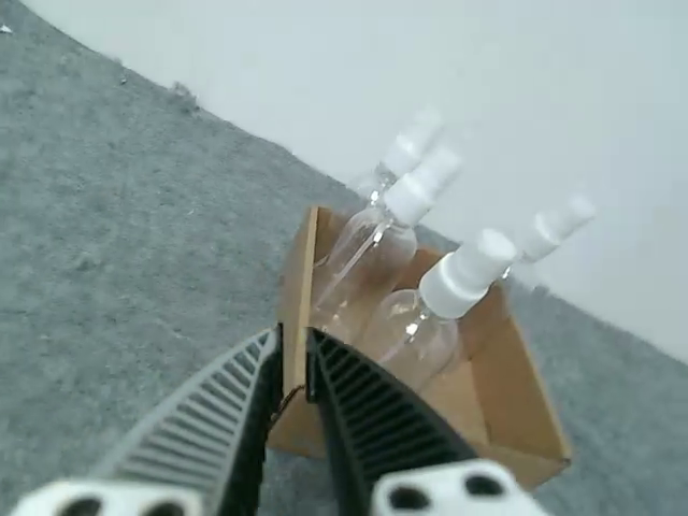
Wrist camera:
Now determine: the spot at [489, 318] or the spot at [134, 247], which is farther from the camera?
spot at [489, 318]

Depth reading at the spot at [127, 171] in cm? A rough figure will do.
31

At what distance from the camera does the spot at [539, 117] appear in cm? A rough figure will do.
41

